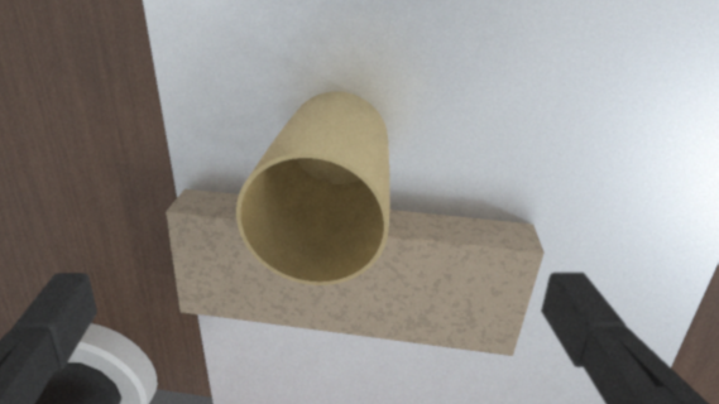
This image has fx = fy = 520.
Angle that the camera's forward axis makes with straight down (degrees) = 30
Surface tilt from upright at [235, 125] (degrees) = 90
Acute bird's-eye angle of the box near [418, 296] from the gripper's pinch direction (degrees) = 2
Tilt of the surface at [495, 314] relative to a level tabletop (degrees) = 0
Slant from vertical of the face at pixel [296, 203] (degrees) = 3
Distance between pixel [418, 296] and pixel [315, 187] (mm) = 79
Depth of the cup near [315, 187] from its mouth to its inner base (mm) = 79
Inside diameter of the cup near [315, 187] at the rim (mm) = 55
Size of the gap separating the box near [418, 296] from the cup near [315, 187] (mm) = 10
